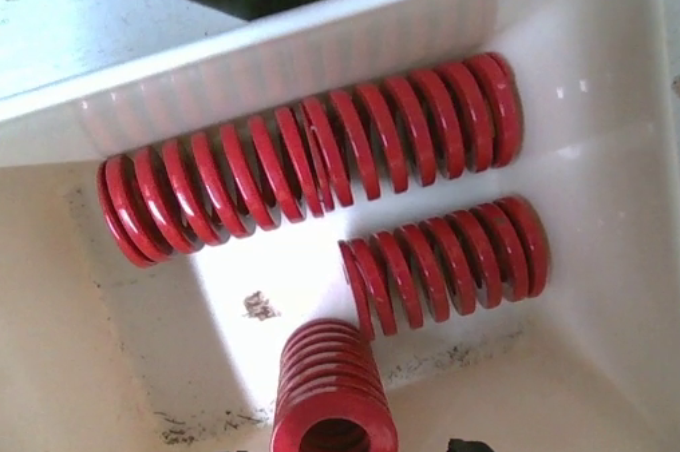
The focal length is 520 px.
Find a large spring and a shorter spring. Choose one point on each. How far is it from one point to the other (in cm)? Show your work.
Large spring: pixel (173, 198), depth ≈ 12.9 cm
Shorter spring: pixel (482, 254), depth ≈ 13.5 cm
Offset across the image ≈ 8.0 cm
Depth offset = 13.5 − 12.9 = 0.6 cm
Distance = √(offset across the image² + depth offset²) = √(8.0² + 0.6²) = 8.0 cm
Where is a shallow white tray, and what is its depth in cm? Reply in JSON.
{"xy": [78, 376], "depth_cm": 13.4}
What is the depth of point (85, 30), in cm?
13.7
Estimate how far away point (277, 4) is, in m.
0.130
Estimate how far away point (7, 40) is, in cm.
13.6
